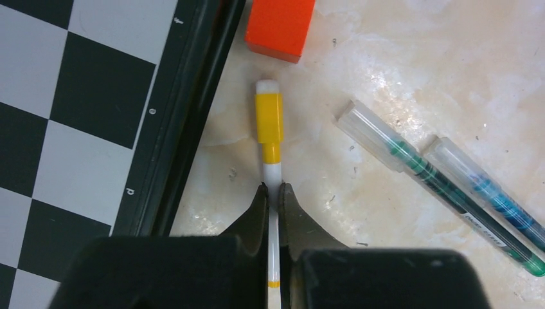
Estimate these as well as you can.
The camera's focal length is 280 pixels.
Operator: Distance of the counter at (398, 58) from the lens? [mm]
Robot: 139 mm or so.
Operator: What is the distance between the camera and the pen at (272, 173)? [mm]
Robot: It's 141 mm away.
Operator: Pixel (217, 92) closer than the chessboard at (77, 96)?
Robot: no
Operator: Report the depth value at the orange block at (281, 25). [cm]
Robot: It's about 11.3 cm away.
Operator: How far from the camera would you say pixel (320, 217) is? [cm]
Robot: Looks like 15.6 cm.
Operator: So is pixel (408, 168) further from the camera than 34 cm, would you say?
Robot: no
